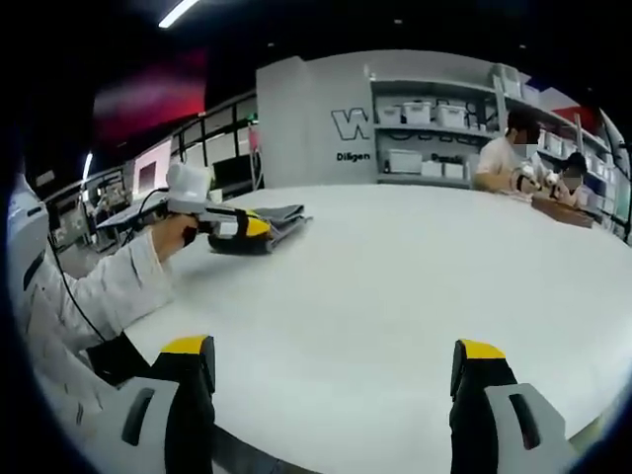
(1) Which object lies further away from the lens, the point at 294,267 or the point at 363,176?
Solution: point at 363,176
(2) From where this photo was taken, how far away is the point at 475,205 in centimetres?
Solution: 63.4
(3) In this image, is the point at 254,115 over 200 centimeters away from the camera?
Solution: Yep.
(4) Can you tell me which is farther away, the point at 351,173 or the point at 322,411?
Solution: point at 351,173
